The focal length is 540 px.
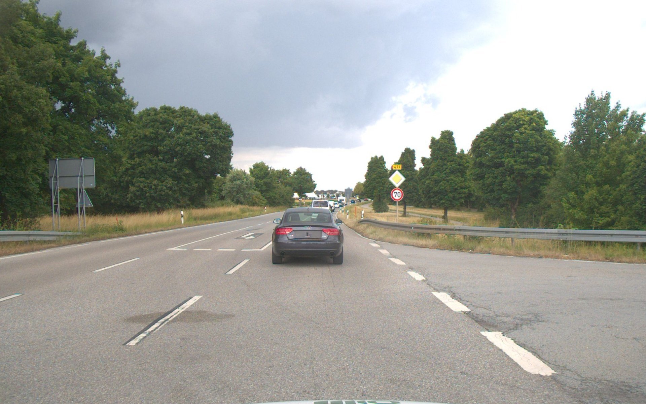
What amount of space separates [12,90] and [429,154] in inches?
2088

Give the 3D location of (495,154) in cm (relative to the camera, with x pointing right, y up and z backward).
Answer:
(1391, 351, -4524)

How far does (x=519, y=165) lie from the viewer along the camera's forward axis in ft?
143

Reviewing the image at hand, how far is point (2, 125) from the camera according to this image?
20.1m

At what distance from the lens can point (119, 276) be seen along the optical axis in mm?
11220

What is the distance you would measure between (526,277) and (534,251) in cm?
557

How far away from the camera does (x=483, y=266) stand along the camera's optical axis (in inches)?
528

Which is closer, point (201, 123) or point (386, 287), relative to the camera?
point (386, 287)

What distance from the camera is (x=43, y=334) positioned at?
6.30 metres

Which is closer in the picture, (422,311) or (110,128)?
(422,311)

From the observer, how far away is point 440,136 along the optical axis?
212 feet

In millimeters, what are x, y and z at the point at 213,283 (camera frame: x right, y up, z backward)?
(-2168, -1530, -10237)

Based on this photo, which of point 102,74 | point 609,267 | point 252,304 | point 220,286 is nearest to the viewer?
point 252,304

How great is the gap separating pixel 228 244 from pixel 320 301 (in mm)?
12558

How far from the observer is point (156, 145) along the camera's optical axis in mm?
49431

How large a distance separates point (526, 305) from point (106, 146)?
95.1 feet

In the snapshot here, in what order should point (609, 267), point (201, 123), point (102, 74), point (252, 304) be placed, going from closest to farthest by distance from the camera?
1. point (252, 304)
2. point (609, 267)
3. point (102, 74)
4. point (201, 123)

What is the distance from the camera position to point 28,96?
1831cm

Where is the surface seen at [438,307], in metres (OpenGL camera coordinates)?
(1.67, -1.57, -8.19)

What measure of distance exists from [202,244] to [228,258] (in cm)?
528

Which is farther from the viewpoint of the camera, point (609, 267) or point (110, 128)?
point (110, 128)

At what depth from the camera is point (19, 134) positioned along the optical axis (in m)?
19.6

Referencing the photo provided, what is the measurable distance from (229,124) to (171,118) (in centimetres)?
545
